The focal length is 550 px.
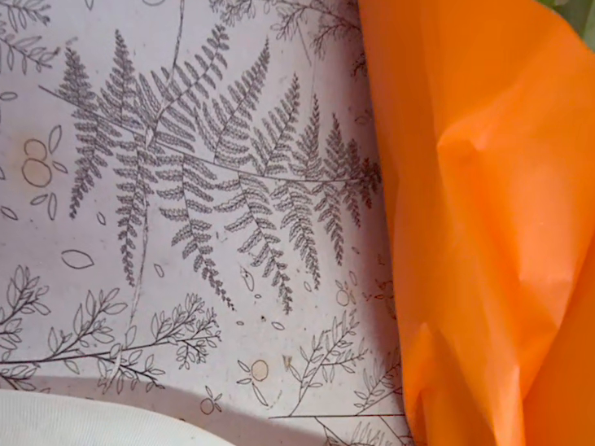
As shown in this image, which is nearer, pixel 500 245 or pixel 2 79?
pixel 2 79

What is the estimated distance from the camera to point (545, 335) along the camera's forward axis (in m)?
0.231

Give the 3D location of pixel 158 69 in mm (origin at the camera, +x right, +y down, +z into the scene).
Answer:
(-50, -49, 196)

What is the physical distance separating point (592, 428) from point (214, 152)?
177mm

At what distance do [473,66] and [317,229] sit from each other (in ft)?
0.259

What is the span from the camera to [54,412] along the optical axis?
0.497 feet

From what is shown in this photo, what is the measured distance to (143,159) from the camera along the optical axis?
18.7 cm

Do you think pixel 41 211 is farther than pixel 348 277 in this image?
No

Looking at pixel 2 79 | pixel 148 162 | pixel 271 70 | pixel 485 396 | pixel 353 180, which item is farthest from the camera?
pixel 353 180

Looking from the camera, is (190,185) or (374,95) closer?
(190,185)

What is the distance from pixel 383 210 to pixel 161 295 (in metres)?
0.128

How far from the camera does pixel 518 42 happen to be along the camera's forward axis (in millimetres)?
216

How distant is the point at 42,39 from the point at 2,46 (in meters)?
0.013

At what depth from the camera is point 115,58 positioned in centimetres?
18.5

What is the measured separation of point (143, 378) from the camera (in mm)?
174

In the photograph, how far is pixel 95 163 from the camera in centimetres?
17.4

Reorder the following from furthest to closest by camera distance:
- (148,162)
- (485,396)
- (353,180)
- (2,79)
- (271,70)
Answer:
1. (353,180)
2. (271,70)
3. (485,396)
4. (148,162)
5. (2,79)

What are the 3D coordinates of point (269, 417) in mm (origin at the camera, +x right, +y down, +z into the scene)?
(-12, 73, 210)

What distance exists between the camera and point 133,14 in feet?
0.630

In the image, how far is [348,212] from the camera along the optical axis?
0.257m

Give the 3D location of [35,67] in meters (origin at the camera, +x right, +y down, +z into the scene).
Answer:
(-0.081, -0.044, 0.165)

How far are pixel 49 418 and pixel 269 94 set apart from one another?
14.5 cm

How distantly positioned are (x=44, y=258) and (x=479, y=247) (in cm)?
15.1
